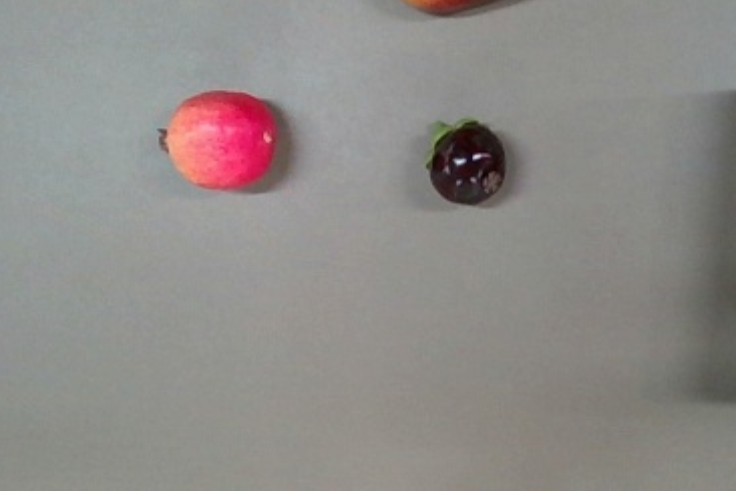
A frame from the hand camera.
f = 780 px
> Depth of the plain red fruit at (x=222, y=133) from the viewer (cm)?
Around 56.5 cm.
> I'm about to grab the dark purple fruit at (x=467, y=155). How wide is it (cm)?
My estimate is 5.6 cm.
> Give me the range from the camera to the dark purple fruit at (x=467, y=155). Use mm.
About 579 mm.
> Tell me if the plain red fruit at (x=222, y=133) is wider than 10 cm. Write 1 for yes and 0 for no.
0
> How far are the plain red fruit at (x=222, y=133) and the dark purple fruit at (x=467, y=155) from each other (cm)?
My estimate is 17.9 cm.
